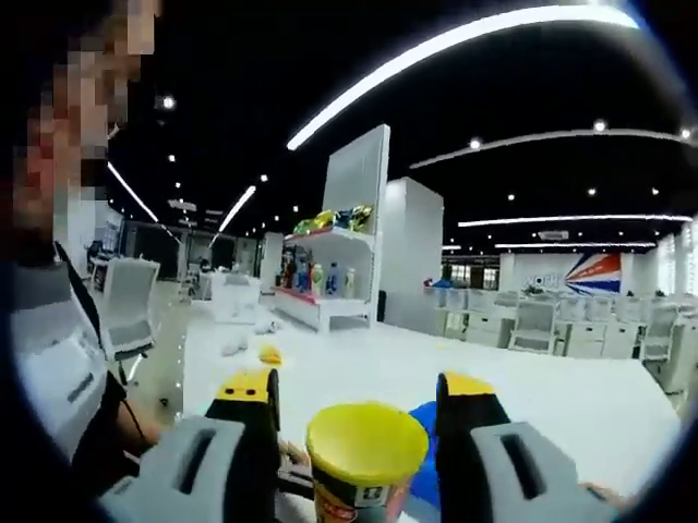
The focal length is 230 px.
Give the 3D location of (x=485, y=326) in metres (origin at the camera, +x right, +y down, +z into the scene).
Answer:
(1.334, 0.682, 2.127)

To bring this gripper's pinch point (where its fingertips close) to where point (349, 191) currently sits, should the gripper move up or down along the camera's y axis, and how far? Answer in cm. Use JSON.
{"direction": "up", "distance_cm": 57.9}

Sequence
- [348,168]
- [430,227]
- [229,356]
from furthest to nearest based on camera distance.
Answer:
[430,227] > [348,168] > [229,356]

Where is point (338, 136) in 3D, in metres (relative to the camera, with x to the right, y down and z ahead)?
(-0.305, -1.761, 2.878)

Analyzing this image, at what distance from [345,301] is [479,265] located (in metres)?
5.987

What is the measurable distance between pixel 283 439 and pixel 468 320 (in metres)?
2.428

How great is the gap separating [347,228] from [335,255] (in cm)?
29.7

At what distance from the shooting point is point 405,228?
306.9 cm

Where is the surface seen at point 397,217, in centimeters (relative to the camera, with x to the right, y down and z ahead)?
(51.7, -62.8, 314.6)

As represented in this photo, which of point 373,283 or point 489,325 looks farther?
point 489,325

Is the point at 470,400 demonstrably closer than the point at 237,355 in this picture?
Yes

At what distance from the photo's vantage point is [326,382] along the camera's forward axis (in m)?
0.574

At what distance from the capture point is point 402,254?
3.001 m

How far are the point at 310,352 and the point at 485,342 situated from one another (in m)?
2.058

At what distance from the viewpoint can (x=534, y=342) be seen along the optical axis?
1691 millimetres

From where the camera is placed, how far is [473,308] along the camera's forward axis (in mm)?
2390

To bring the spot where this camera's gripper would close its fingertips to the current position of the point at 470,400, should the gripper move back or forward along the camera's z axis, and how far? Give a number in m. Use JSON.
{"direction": "back", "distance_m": 0.057}

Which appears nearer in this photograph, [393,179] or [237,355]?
[237,355]

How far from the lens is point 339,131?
9.036ft

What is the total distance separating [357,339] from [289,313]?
0.573 metres

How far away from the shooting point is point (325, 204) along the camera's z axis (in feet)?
6.222

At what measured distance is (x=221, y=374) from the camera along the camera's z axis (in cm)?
48.9

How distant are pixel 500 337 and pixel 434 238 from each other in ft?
6.595

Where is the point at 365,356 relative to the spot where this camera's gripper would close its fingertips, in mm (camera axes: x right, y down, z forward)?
(10, 307, 702)

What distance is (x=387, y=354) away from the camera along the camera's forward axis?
0.869 meters

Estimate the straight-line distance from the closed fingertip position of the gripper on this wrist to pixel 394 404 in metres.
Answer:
0.455

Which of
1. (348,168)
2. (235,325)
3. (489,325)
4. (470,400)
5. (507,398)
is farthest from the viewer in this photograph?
(489,325)
